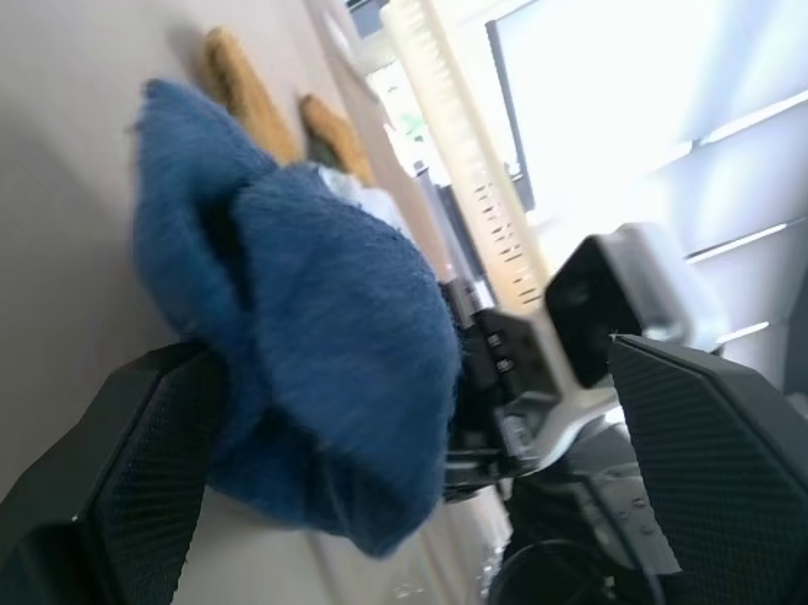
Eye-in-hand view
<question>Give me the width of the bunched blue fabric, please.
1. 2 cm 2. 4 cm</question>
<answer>2</answer>
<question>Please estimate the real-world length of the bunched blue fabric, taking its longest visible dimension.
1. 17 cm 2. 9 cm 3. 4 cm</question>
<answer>2</answer>
